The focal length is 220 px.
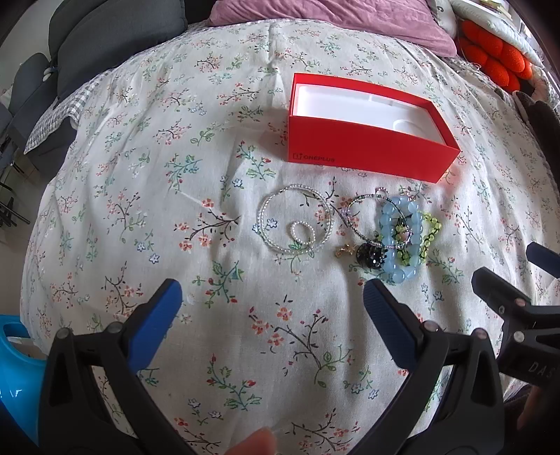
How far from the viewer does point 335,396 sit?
11.1 cm

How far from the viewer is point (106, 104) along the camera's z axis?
1.176 feet

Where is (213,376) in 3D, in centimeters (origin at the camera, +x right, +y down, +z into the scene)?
(-4.2, 11.4, 12.3)

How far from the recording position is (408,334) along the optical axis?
0.060 meters

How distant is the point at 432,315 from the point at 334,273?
0.103m

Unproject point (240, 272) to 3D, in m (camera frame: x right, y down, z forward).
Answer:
(-0.023, 0.041, 0.163)

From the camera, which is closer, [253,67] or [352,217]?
[352,217]

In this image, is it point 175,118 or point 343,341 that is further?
point 175,118

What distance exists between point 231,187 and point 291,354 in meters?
0.151

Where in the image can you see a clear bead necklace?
(296, 224)

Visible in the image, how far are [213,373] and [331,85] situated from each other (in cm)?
30.1

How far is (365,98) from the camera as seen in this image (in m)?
0.205

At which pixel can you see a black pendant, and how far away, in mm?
[371, 257], 156 mm

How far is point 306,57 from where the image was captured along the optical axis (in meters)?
0.293

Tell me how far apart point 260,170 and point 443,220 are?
19.6 centimetres

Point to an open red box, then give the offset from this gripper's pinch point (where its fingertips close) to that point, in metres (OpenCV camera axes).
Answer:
[368,147], offset (0.089, -0.102, 0.045)

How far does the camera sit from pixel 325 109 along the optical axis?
0.197 m

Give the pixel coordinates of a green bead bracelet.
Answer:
(428, 238)

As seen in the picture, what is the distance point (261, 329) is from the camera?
0.140 meters

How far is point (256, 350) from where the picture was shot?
0.436 feet

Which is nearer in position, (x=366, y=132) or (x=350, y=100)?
(x=366, y=132)

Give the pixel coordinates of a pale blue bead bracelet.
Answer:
(399, 241)
